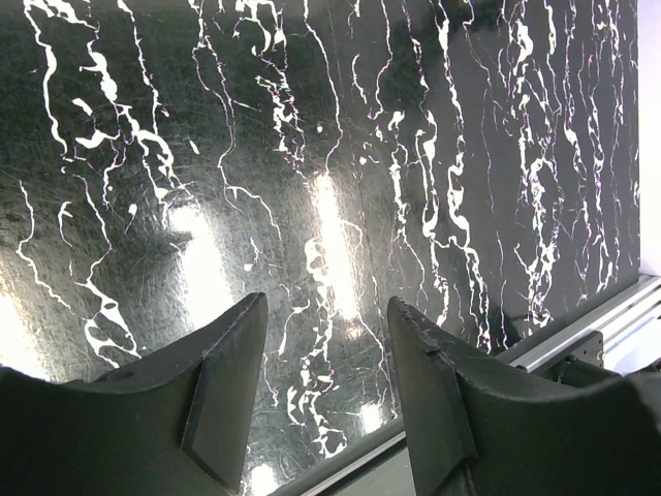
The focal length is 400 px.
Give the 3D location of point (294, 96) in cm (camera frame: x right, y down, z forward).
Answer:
(-2.9, -12.2, 31.5)

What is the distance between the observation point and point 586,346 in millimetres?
566

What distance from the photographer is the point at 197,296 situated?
0.963ft

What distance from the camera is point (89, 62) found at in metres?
0.244

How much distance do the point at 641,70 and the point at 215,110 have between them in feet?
2.076

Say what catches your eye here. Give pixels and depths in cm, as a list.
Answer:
- glossy tabletop [331, 238]: 34.6 cm

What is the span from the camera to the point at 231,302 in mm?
307

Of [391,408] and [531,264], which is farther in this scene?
[531,264]

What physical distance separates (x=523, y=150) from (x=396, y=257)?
217 millimetres

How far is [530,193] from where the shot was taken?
1.572ft

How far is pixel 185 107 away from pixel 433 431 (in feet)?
0.875

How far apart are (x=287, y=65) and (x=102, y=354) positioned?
0.809 feet

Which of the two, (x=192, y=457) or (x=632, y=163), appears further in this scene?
(x=632, y=163)

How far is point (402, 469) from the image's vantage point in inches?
16.08

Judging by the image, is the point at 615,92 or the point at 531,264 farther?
the point at 615,92

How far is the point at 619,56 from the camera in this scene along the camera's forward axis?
1.793 feet

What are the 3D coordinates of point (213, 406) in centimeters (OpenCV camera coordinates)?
(-2.4, 3.1, 8.0)

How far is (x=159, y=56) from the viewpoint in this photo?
0.263m
